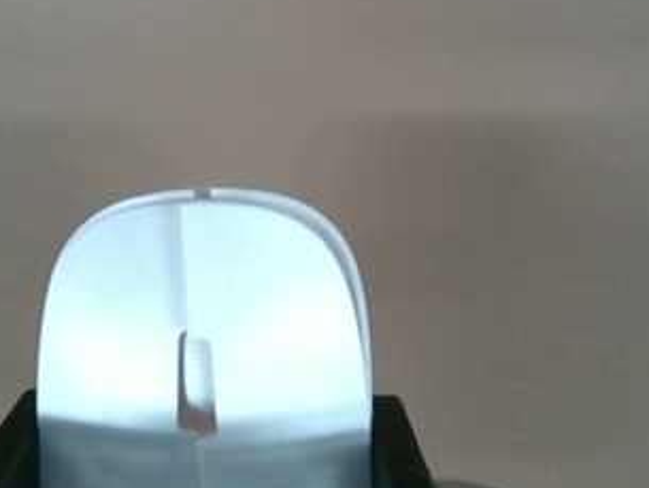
How far from the camera would you say point (56, 220) is? (in inches) Just the number.
=> 10.7
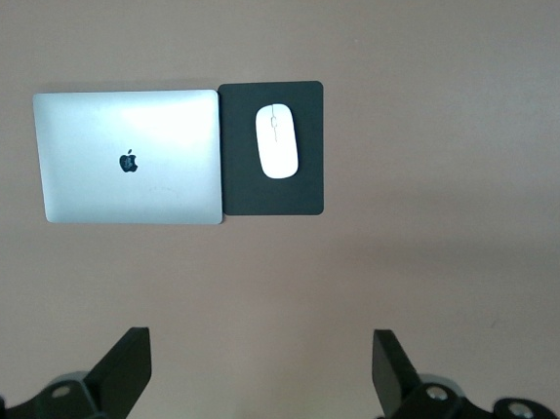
How far from the camera would you say point (502, 401) is? (in inches) Just the number.
=> 3.9
